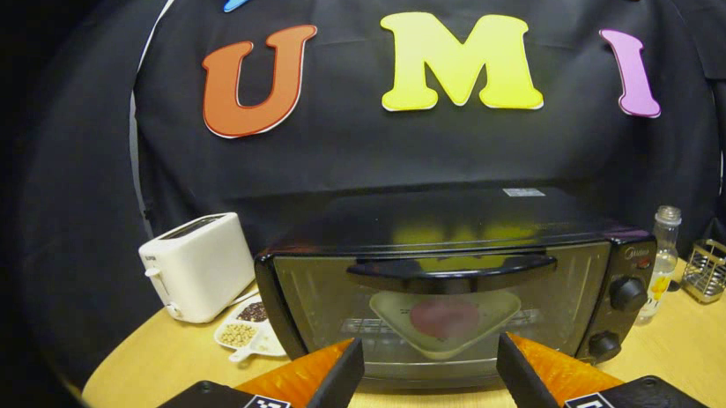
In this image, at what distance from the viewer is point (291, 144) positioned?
0.58 m

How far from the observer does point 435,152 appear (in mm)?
535

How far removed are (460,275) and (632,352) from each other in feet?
1.00

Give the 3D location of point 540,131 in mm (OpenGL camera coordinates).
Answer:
(351, 178, -474)

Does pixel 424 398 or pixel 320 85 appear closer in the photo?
pixel 424 398

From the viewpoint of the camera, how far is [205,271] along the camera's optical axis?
419mm

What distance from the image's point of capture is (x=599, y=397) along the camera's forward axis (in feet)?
0.14

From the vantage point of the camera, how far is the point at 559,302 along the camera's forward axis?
6.60 inches

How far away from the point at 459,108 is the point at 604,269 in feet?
1.49

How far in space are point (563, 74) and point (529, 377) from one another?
0.64 meters

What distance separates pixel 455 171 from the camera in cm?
53.1

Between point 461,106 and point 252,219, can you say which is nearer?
point 461,106

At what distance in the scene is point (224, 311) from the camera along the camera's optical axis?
1.443 ft

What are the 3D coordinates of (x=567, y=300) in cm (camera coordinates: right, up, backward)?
(15.7, -8.6, -16.5)

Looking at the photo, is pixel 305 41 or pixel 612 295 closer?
pixel 612 295

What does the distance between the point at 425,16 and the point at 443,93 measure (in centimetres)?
22.7

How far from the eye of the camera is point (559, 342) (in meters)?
0.18
